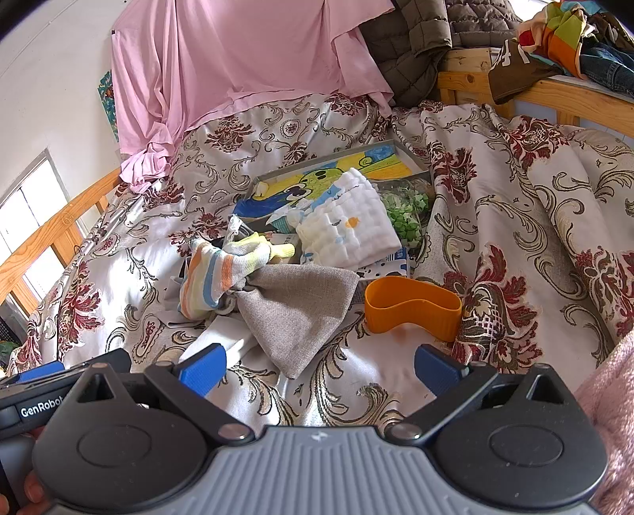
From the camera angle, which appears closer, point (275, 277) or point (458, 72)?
point (275, 277)

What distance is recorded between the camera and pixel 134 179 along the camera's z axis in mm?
791

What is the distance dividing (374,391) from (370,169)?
19.73 inches

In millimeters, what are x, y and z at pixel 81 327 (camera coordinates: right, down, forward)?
(-347, 77, 316)

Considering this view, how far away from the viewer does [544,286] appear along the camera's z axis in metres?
0.237

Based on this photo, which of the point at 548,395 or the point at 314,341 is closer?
the point at 548,395

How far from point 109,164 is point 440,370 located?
5.383ft

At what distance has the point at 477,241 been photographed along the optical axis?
0.343m

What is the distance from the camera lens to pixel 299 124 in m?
0.757

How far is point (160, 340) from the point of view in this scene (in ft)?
1.005

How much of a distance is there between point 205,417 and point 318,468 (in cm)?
3.0

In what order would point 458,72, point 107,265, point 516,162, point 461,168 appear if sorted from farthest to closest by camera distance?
1. point 458,72
2. point 461,168
3. point 107,265
4. point 516,162

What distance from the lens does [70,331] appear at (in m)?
0.309

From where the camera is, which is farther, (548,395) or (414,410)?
(414,410)

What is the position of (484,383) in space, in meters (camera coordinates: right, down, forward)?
(0.047, 0.031, 0.071)

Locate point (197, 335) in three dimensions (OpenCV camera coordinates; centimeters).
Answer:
(-14.4, 7.1, 31.9)

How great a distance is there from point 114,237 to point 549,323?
0.695 metres

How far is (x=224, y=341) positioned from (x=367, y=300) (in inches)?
5.83

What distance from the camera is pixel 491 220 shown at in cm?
30.4

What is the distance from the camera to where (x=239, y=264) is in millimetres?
273

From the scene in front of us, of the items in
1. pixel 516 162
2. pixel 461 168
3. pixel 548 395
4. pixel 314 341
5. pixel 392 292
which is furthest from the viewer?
pixel 461 168

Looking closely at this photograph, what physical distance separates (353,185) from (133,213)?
21.53 inches

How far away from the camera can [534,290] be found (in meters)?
0.238
